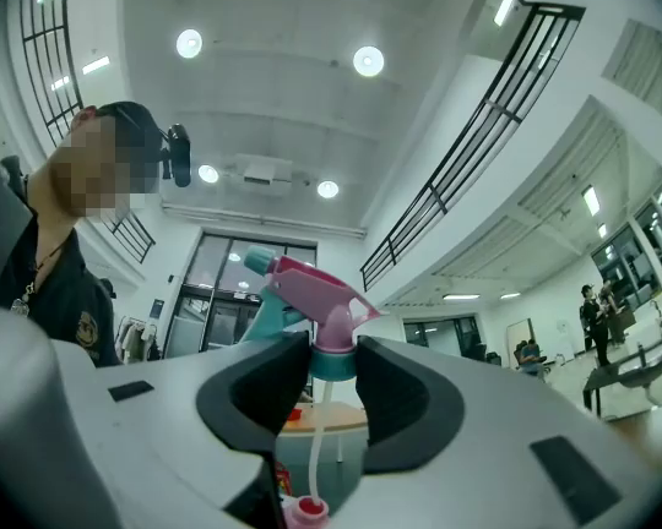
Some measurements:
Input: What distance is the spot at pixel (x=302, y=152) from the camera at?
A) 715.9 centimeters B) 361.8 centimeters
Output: B
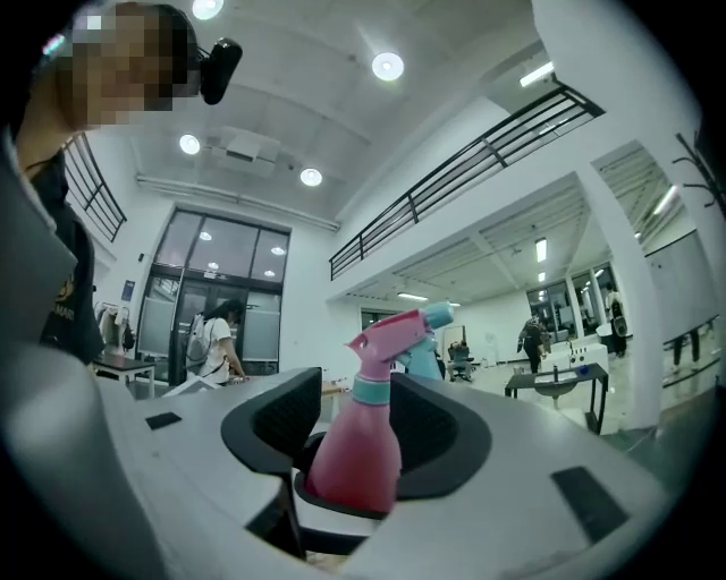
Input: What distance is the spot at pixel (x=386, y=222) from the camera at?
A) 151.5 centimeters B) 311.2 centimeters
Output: B
